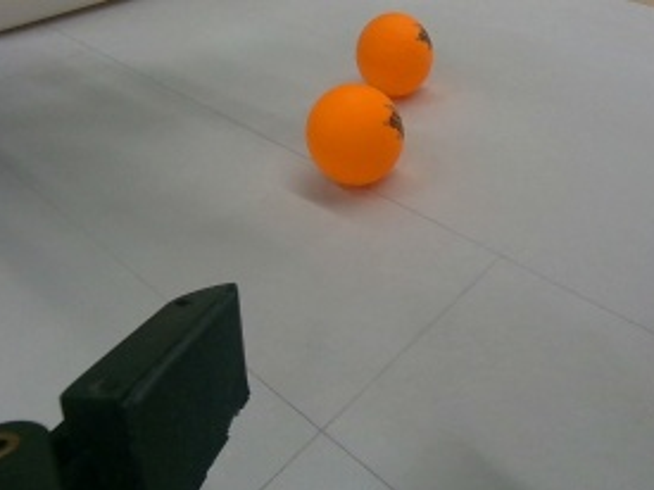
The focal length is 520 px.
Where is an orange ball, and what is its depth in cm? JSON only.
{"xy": [393, 46], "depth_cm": 25.3}
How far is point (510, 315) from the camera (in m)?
0.173
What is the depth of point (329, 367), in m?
0.159
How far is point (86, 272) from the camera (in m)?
0.187
